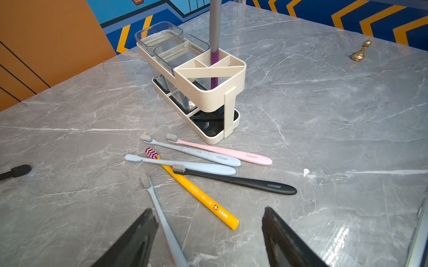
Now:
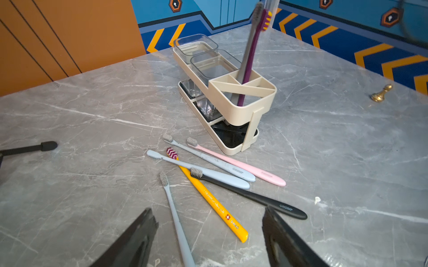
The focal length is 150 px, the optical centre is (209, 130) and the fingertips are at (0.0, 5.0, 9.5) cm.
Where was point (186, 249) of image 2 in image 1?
[176, 248]
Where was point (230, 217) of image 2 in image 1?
[218, 207]
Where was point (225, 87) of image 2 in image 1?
[191, 72]
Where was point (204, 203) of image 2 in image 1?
[191, 198]
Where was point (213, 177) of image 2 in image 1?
[197, 170]
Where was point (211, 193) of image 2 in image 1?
[197, 186]
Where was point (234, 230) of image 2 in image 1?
[224, 219]
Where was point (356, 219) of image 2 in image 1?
[346, 183]
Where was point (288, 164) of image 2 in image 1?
[273, 142]
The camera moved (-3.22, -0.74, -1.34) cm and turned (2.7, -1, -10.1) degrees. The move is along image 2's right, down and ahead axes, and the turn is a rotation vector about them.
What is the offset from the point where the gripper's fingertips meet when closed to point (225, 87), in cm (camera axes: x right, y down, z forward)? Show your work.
Same point in image 1: (191, 72)
Lens distortion: small
Without the rotation = (191, 72) rotated by (-2.7, 1, 10.1) degrees = (204, 78)
Disparity in x = 204 - 225 = -21 px
Pixels from centre = 204 - 209 = -5 px
Depth = (focal length * move right - pixels from centre * move ahead) / disparity = (150 * (-3.22) - (-5) * (-1.34)) / (-21) = (-483 - 6.7) / (-21) = -489.7 / (-21) = 23.3 cm
Right of the camera: about 2.4 cm
Down from the camera: about -6.4 cm
From the fingertips = (right, down, depth) - fingertips = (2.4, -6.4, 23.3) - (0.0, 5.0, 9.5) = (2.4, -11.4, 13.8) cm
Would closing now pinch that exact spot? no
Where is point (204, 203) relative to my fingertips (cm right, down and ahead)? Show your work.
Same point in image 1: (191, 198)
Lens distortion: small
Without the rotation = (191, 198) rotated by (-2.7, 1, 10.1) degrees = (181, 202)
Disparity in x = 181 - 204 = -23 px
Pixels from centre = 181 - 209 = -28 px
Depth = (focal length * move right - pixels from centre * move ahead) / disparity = (150 * (-3.22) - (-28) * (-1.34)) / (-23) = (-483 - 37.52) / (-23) = -520.52 / (-23) = 22.6 cm
Right of the camera: about -0.7 cm
Down from the camera: about 10.3 cm
From the fingertips = (right, down, depth) - fingertips = (-0.7, 10.3, 22.6) - (0.0, 5.0, 9.5) = (-0.7, 5.3, 13.1) cm
Would closing now pinch that exact spot? no
